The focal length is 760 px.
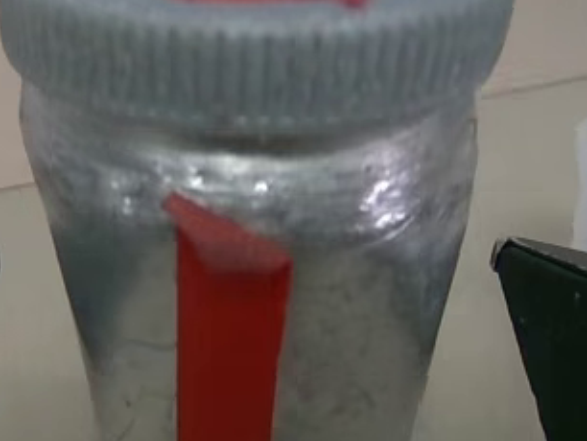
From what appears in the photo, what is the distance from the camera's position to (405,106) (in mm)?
65

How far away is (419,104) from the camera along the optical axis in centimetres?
6.5

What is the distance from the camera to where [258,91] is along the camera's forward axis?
0.200 feet

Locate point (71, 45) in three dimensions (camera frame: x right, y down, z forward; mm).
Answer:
(-18, -15, 60)

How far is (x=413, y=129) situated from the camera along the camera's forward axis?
0.069 m

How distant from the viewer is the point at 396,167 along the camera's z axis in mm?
71

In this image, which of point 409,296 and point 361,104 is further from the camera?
point 409,296

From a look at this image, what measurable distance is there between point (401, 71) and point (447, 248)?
0.043m

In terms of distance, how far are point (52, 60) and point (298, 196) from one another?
2.4 centimetres

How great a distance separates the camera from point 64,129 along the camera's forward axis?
0.069 meters

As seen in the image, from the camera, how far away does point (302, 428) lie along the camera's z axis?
0.088 m

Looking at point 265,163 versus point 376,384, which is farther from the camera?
point 376,384

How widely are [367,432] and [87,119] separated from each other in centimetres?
5.3

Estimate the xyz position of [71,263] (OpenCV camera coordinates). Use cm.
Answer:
(-2.4, 0.5, 8.1)

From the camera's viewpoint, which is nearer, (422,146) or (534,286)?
(422,146)

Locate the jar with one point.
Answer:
(242,340)

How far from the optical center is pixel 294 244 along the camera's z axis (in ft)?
0.229
